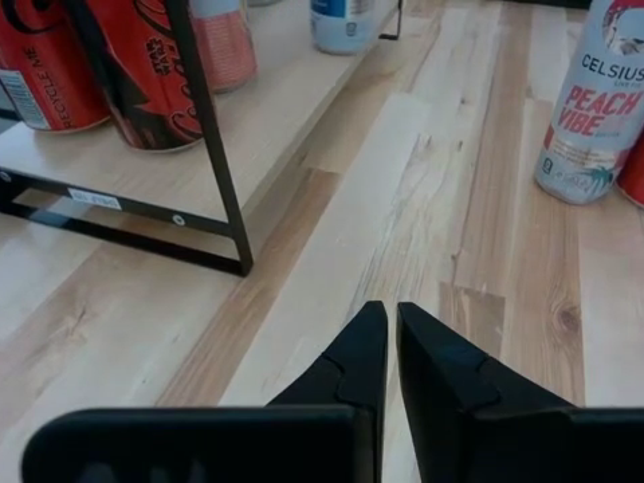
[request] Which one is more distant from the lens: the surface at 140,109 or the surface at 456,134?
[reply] surface at 456,134
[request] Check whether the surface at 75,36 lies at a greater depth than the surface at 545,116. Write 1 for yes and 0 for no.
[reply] 0
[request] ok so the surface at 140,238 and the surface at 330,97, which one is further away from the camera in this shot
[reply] surface at 330,97
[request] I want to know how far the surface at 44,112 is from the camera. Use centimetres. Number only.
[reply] 28.6
